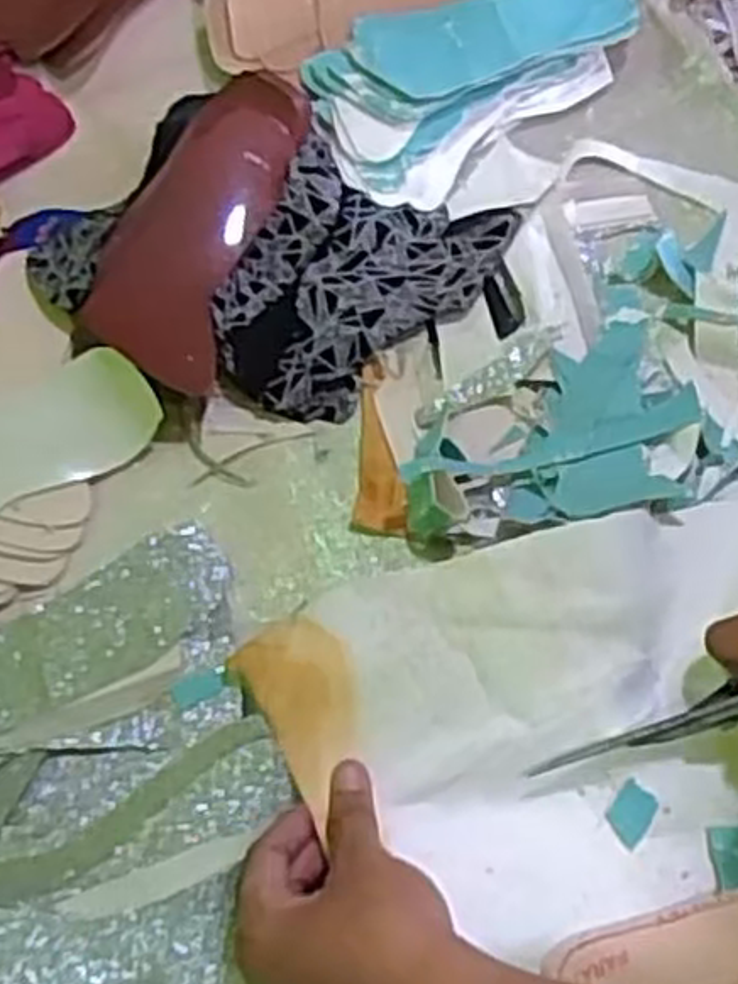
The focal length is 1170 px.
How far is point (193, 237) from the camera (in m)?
0.62
